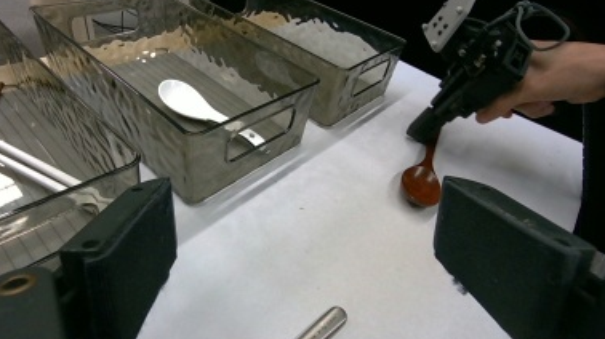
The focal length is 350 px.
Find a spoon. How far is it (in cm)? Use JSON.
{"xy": [421, 186], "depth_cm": 33.0}
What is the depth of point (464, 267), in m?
0.084
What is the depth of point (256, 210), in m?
0.299
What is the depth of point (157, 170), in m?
0.299
